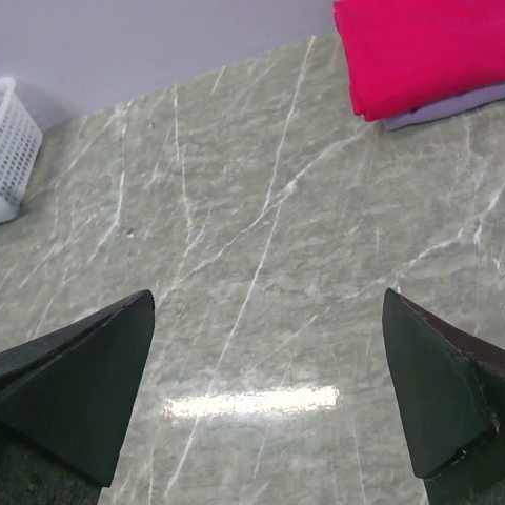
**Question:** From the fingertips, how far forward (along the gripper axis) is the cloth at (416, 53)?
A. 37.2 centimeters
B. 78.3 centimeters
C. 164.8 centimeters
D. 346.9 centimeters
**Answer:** A

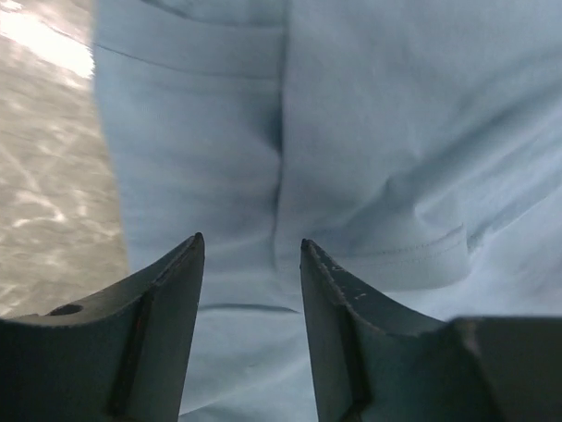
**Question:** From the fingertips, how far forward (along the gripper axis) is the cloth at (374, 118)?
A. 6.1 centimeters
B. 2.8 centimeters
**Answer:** A

